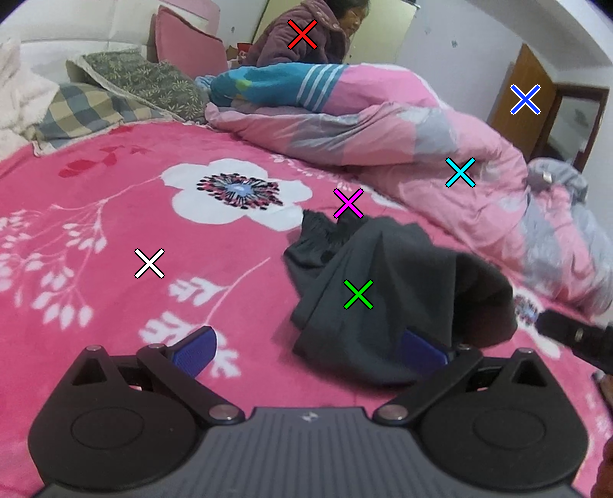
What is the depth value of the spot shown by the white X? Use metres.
0.231 meters
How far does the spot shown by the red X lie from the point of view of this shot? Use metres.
0.741 meters
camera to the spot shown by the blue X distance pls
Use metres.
1.676 meters
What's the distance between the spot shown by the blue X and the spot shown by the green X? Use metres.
2.824 meters
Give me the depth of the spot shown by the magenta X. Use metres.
0.543 meters
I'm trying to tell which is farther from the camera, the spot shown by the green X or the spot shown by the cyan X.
the spot shown by the cyan X
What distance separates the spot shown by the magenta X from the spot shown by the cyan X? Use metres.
0.412 meters
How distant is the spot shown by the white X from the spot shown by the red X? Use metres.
0.932 meters
